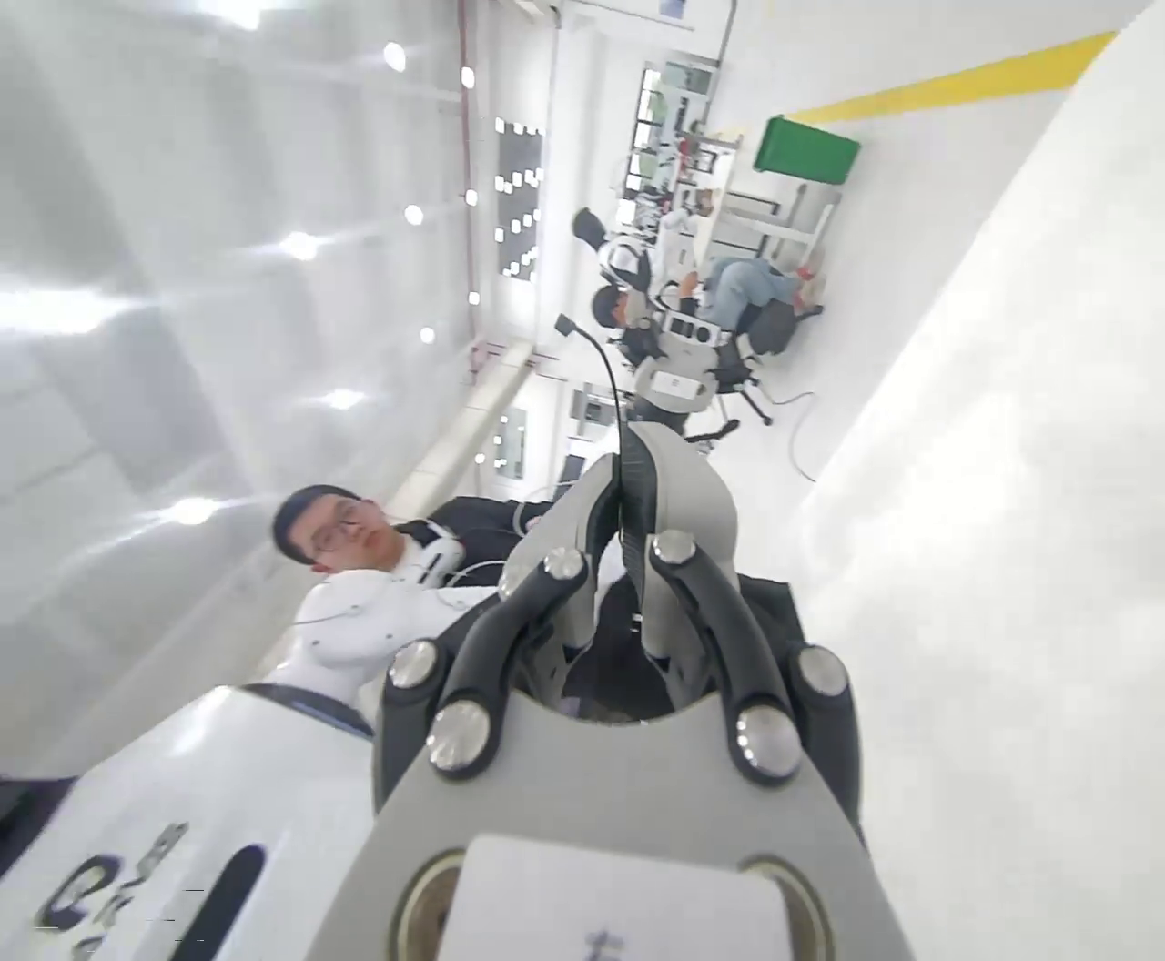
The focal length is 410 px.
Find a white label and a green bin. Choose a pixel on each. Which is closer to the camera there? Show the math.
White label: pixel (528, 899), depth ≈ 4.3 cm
Green bin: pixel (803, 151), depth ≈ 206.6 cm
Comparison: 4.3 < 206.6
Closer: white label
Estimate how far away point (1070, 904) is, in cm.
20.7
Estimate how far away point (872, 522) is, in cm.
42.5
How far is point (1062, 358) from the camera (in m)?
0.281
